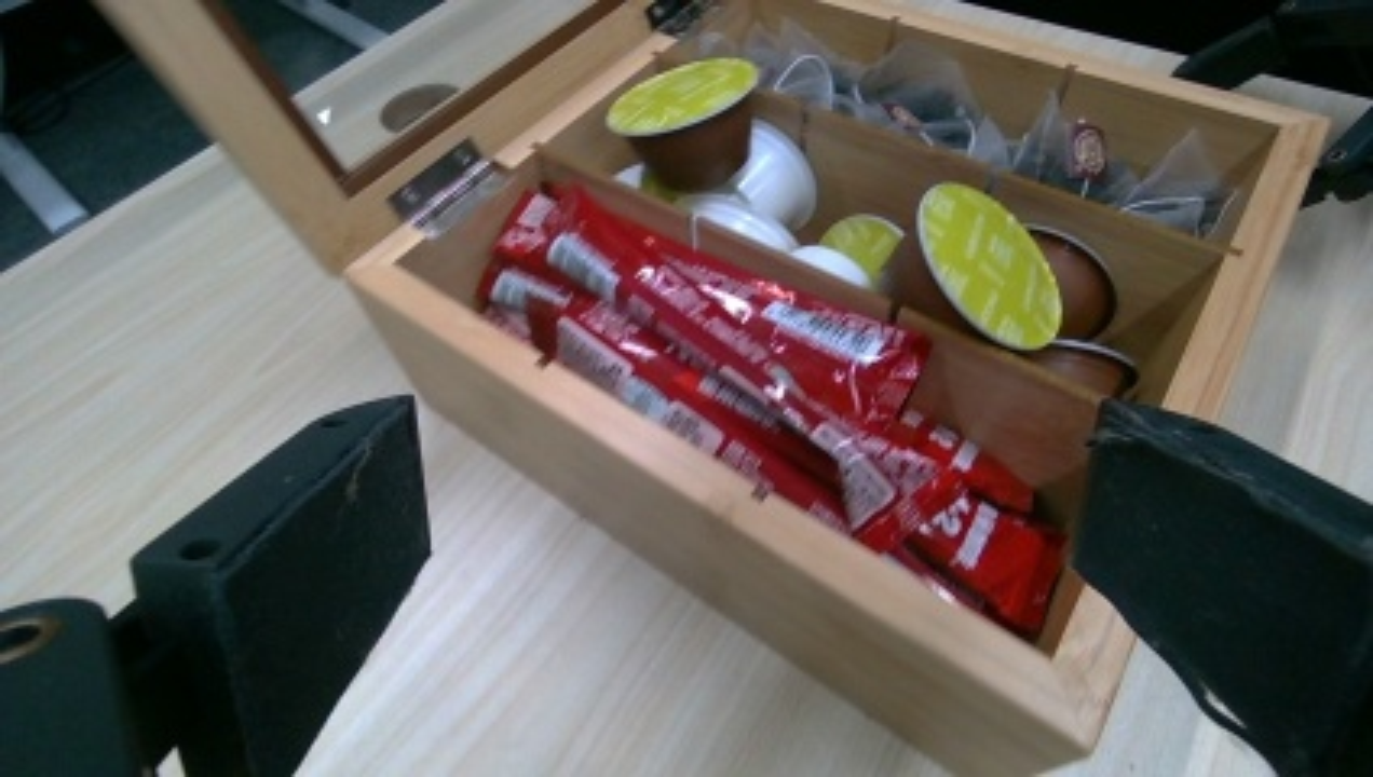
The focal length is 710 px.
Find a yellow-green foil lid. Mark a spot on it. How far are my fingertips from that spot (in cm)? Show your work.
Where the fingertips would meet: at (746, 435), depth ~ 11.4 cm
Yellow-green foil lid: at (989, 267), depth ~ 19.2 cm
Ahead = object depth - fingertip depth = 19.2 - 11.4 = 7.8 cm
Right of the fingertips ~ 7.3 cm
Down from the fingertips ~ -4.1 cm
Straight-line distance = sqrt(ahead**2 + right**2 + down**2) = sqrt(7.8**2 + 7.3**2 + (-4.1)**2) = 11.4 cm
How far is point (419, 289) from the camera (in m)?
0.214
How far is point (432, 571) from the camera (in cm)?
24.1
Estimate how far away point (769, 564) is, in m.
0.167
